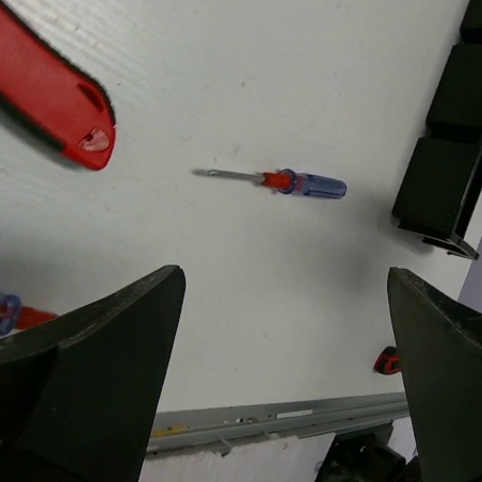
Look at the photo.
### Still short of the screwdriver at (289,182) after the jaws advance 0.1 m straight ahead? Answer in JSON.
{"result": true}

